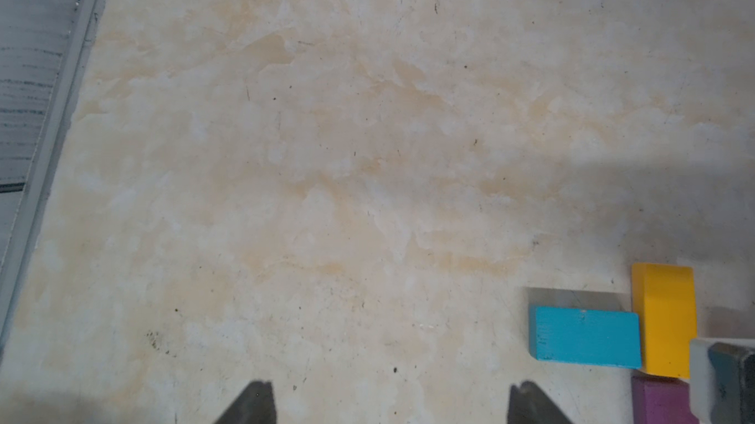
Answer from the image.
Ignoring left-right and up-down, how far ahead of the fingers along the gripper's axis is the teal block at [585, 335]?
95 millimeters.
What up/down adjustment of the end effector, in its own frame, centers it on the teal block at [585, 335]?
Down by 89 millimeters.
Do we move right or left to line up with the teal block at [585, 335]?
right
